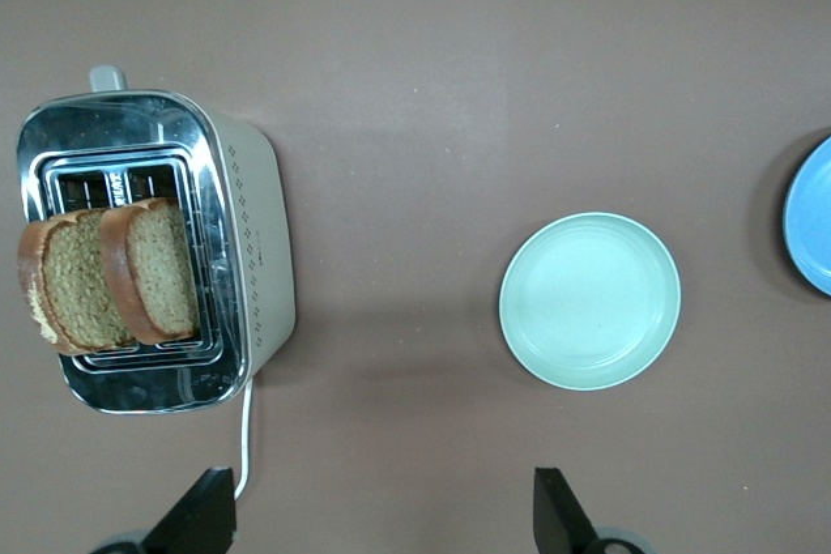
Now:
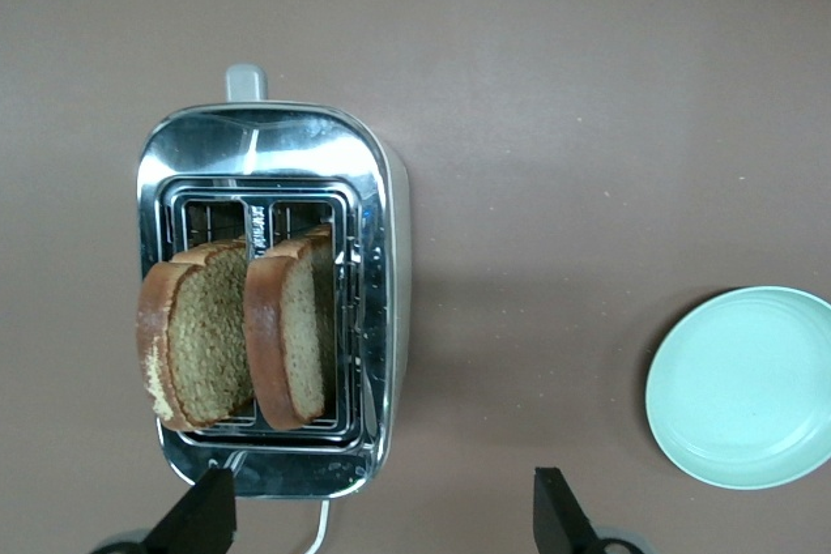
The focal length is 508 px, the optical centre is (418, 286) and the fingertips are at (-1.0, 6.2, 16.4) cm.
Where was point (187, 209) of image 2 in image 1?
[64, 183]
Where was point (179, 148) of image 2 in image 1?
[46, 132]
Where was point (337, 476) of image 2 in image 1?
[209, 385]
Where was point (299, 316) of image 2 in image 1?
[154, 253]
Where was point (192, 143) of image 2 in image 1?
[56, 127]
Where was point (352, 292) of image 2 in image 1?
[200, 234]
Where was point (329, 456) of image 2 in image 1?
[199, 369]
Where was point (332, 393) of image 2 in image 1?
[197, 318]
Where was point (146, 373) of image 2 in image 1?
[30, 304]
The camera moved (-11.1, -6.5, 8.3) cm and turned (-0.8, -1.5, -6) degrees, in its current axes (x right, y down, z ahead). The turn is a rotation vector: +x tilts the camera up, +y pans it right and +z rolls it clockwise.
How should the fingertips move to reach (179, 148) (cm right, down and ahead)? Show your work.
In image 1: (46, 132)
Lens distortion: small
Without the rotation = (46, 132) rotated by (0.8, 1.5, 6) degrees = (82, 90)
Shift in x = 82 - 179 = -97 px
Pixels from centre = 82 - 418 = -336 px
Depth = (focal length · move right - pixels from centre · move ahead) / shift = (508 · (-11.1) - (-336) · 8.3) / (-97) = (-5638.8 - (-2788.8)) / (-97) = -2850 / (-97) = 29.4 cm
Right of the camera ≈ -14.0 cm
Down from the camera ≈ -8.1 cm
Offset = (right, down, depth) - fingertips = (-14.0, -8.1, 29.4) - (-1.0, 6.2, 16.4) = (-13.0, -14.3, 13.0) cm
Between the fingers? no
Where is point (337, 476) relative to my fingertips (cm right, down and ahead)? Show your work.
In image 1: (209, 385)
Lens distortion: small
Without the rotation = (209, 385) rotated by (0.8, 1.5, 6) degrees = (216, 355)
Shift in x = 216 - 337 = -121 px
Pixels from centre = 216 - 418 = -202 px
Depth = (focal length · move right - pixels from centre · move ahead) / shift = (508 · (-11.1) - (-202) · 8.3) / (-121) = (-5638.8 - (-1676.6)) / (-121) = -3962.2 / (-121) = 32.7 cm
Right of the camera = (x - centre x) · depth / focal length = (337 - 418) · 32.7 / 508 = -5.2 cm
Down from the camera = (y - centre y) · depth / focal length = (476 - 286) · 32.7 / 508 = 12.2 cm
Offset = (right, down, depth) - fingertips = (-5.2, 12.2, 32.7) - (-1.0, 6.2, 16.4) = (-4.2, 6.0, 16.3) cm
Between the fingers? no
